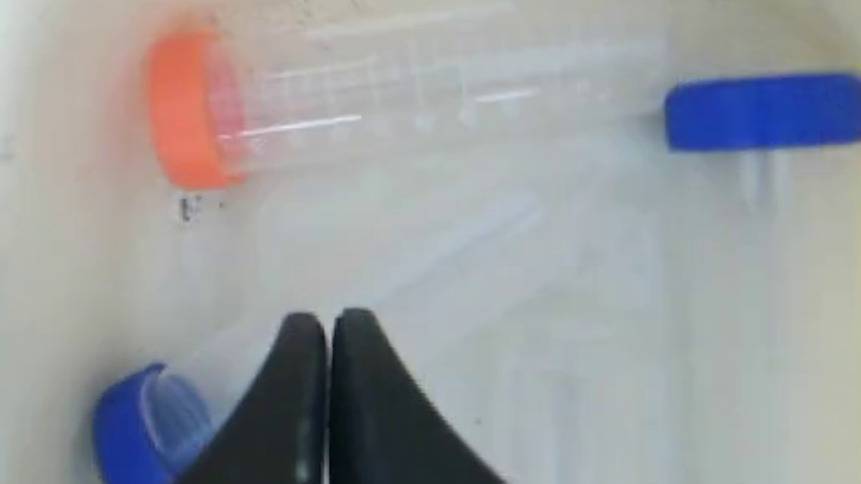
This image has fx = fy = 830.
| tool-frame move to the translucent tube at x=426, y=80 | right by 2.2 centimetres / up by 2.3 centimetres / forward by 7.3 centimetres |
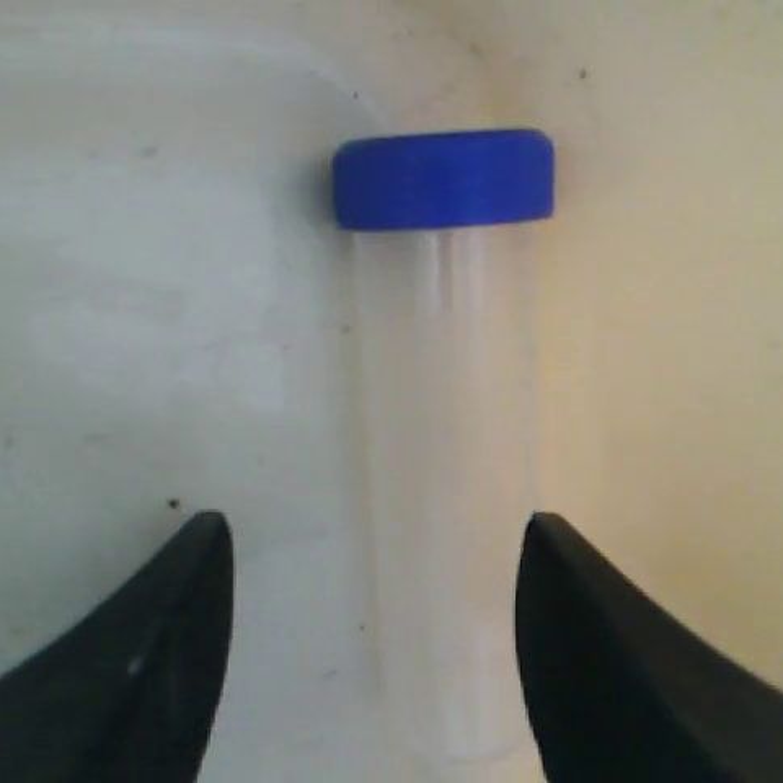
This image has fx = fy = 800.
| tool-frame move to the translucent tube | right by 1.0 centimetres / up by 3.6 centimetres / forward by 2.3 centimetres |
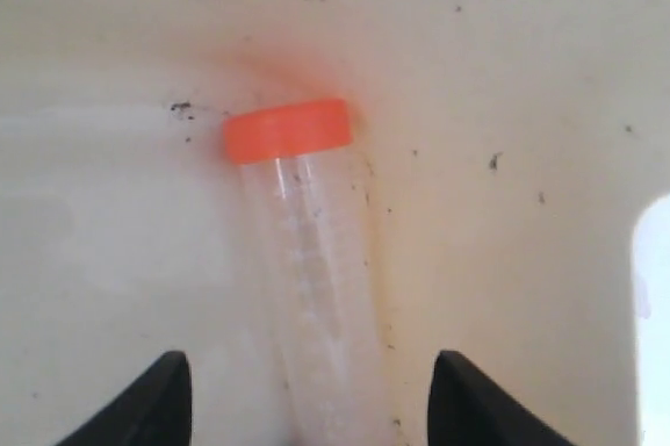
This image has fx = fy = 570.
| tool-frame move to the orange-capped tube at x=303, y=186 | left by 0.2 centimetres / up by 3.1 centimetres / forward by 5.1 centimetres |
